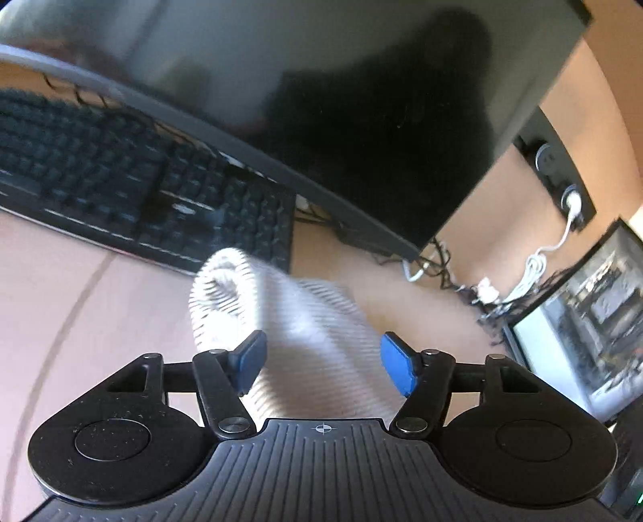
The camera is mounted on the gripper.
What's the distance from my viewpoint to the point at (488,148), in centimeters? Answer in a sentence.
That's 24.2 cm.
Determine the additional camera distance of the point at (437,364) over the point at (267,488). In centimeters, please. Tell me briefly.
4.8 cm behind.
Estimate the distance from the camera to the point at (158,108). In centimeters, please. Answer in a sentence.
Its depth is about 20.5 cm.
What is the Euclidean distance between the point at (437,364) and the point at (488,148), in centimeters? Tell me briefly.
About 24.2 cm, straight-line.
